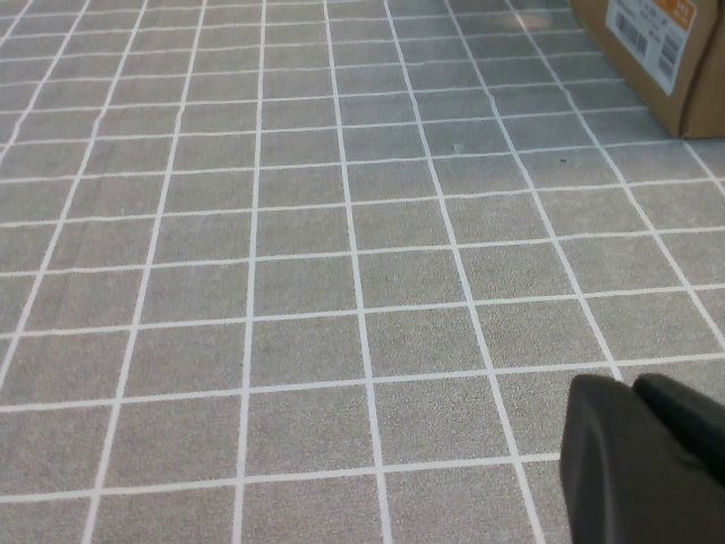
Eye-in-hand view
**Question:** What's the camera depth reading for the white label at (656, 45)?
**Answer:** The camera is 16.5in from the white label at (656, 45).

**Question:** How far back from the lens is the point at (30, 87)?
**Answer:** The camera is 18.7in from the point at (30, 87).

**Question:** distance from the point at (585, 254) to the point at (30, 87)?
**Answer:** Around 15.1in, point to point.

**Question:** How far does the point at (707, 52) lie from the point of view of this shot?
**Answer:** The point at (707, 52) sits about 14.5in away.

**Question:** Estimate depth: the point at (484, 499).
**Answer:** About 9.3in.

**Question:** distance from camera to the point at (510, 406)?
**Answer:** The depth is 10.5in.

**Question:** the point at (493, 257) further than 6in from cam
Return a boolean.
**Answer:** true

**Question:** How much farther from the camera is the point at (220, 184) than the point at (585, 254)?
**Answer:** Around 2.1in deeper.

